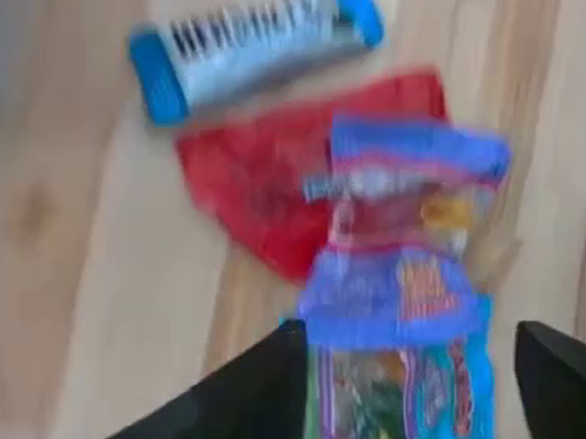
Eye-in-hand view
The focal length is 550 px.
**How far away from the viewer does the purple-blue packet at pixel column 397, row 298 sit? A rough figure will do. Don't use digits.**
Two hundred nine millimetres

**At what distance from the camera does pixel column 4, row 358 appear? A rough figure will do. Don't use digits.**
One hundred eighty-nine millimetres

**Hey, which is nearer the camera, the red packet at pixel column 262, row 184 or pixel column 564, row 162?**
The red packet at pixel column 262, row 184

